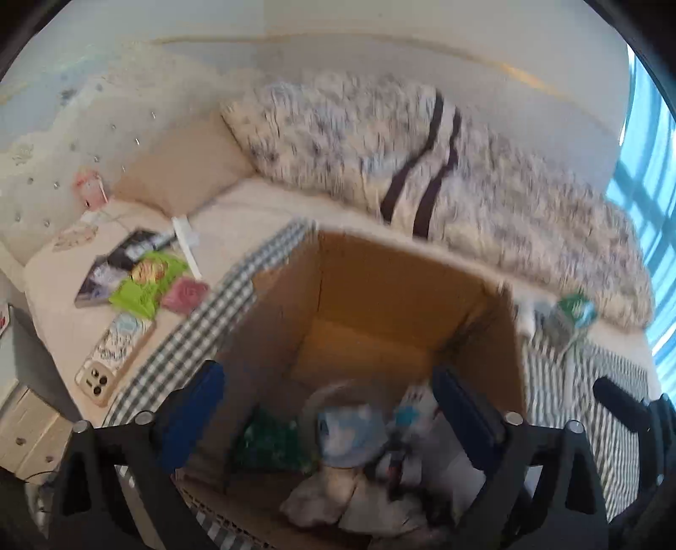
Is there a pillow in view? Yes, there is a pillow in view.
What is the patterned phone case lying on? It is lying on the bed.
Under 400 millimetres from the camera, the spot at <430, 363>? True or false? True
Compute the depth of the open box at <380, 296> in camera coordinates. Tell me briefly. About 302 millimetres.
Estimate the true distance between the spot at <127, 250> and the phone at <114, 360>. Tell me briefly. Looks like 230 millimetres.
Between the spot at <127, 250> and the spot at <419, 347>, which is at greater depth? Answer in a sentence. I think the spot at <127, 250>.
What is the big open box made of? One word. Cardboard
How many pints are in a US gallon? There are eight pints in a US gallon.
